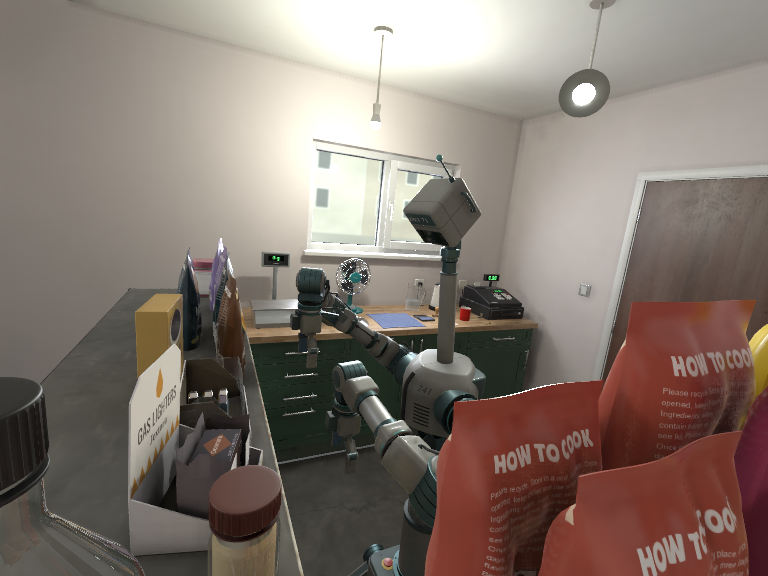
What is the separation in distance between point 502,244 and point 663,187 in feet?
4.416

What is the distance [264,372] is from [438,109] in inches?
90.30

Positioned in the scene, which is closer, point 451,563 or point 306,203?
point 451,563

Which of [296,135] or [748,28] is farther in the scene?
[296,135]

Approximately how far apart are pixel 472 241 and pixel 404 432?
2732 mm

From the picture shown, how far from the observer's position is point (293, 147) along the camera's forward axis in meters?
2.459

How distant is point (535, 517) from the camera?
214 millimetres

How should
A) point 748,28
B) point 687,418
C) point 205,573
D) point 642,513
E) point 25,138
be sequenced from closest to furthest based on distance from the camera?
point 642,513
point 687,418
point 205,573
point 748,28
point 25,138

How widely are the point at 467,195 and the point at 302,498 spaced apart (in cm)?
197.2

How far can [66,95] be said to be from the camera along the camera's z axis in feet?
6.370

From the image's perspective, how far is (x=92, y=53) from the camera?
6.390 feet

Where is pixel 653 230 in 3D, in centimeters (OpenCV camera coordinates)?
(164.3, -35.1, 222.5)

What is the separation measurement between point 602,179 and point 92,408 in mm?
2922

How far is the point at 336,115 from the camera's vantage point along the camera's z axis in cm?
252.7

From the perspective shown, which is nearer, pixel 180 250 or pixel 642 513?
pixel 642 513

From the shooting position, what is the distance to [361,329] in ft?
4.177

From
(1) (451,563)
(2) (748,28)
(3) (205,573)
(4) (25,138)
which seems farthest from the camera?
(4) (25,138)

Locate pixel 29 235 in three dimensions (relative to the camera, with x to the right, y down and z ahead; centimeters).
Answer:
(-194.7, -28.8, 200.4)

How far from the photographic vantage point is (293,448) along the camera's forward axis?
7.791 ft

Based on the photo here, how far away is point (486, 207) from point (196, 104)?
2306mm

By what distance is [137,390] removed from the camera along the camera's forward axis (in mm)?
311

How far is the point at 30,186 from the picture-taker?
1962 mm

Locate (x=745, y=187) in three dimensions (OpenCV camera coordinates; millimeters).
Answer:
(1823, -507, 1840)
